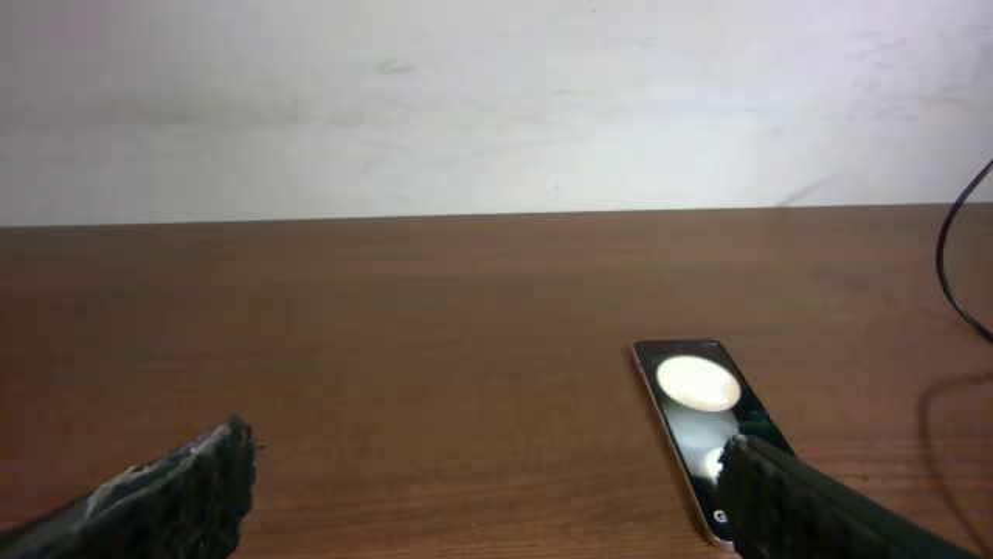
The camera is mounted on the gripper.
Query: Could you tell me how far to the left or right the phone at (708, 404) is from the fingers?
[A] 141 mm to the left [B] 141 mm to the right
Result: [B] 141 mm to the right
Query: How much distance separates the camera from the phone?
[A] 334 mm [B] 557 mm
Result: [A] 334 mm
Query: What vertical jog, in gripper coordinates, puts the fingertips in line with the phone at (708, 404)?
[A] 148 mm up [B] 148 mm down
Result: [B] 148 mm down
